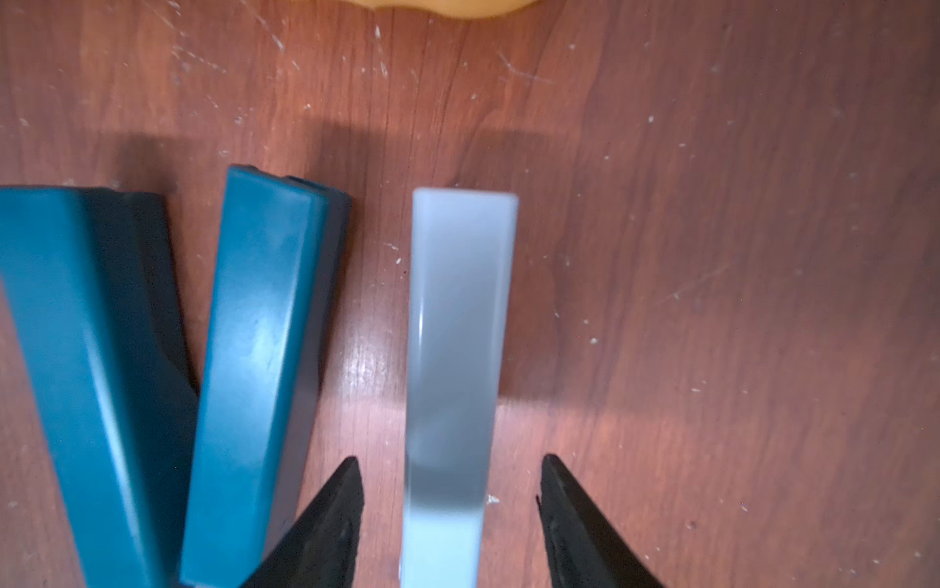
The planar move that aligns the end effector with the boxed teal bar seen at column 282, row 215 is 4.5 centimeters to the left and 6.6 centimeters up.
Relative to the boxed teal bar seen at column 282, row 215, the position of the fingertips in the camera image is lower.
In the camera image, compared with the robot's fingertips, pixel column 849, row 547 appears lower.
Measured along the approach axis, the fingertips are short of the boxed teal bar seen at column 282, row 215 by 2.0 centimeters.
